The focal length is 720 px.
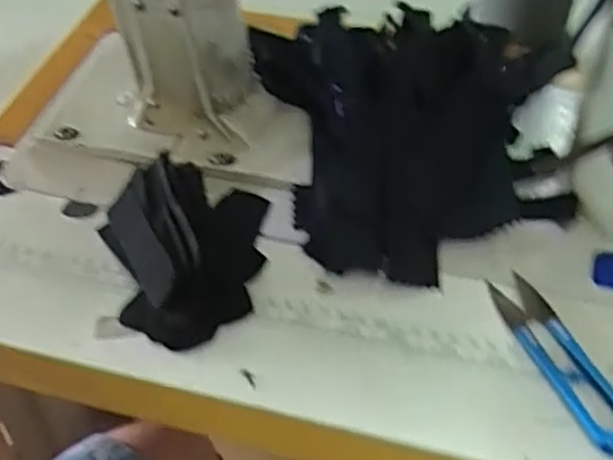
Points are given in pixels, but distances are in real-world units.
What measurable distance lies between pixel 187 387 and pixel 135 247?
94 mm

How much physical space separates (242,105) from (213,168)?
0.044m

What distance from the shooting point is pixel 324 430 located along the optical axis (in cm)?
33.4

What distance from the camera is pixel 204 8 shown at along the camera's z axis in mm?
386

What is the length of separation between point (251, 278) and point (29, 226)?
0.144 meters

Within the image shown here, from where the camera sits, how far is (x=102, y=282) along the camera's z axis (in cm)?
40.0

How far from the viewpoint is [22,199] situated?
1.502 feet

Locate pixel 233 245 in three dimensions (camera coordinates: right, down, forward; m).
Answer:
(-0.042, 0.009, 0.410)

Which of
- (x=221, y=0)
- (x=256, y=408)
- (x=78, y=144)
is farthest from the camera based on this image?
(x=78, y=144)

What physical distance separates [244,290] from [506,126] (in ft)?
0.649

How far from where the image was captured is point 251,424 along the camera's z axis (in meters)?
0.350

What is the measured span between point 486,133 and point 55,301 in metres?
0.270

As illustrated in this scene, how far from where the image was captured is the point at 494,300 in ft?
1.267

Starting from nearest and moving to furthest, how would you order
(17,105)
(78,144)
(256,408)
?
1. (256,408)
2. (78,144)
3. (17,105)

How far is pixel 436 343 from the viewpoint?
1.217 feet

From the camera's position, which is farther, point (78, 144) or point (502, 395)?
point (78, 144)

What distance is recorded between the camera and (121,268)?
40.5 cm

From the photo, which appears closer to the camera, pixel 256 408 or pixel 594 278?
pixel 256 408

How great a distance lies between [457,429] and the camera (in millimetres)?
326

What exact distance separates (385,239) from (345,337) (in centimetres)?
6.3

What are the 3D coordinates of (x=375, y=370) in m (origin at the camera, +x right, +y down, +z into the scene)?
(0.034, 0.070, 0.354)

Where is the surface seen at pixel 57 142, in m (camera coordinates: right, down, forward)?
(-0.167, -0.059, 0.487)

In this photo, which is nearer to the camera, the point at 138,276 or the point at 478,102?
the point at 138,276
